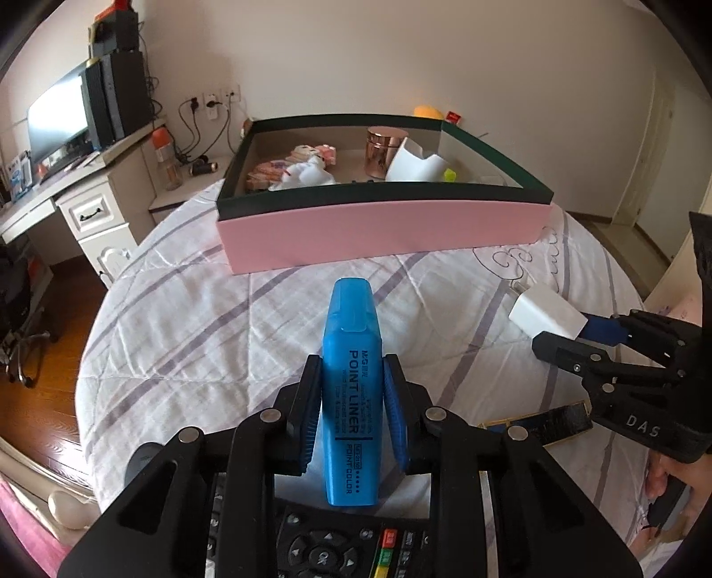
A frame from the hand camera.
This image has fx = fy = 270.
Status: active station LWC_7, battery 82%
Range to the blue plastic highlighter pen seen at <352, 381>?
9.9 cm
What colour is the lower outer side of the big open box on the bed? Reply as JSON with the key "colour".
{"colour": "pink"}
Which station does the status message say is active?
The active station is LWC_7.
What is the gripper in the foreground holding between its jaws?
A blue highlighter
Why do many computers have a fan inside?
The fan moves air through the computer to keep its parts from overheating.
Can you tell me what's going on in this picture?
Black grippers are handling small items over a bed with a white striped quilt, where an open box of objects sits, with a computer desk in the background.
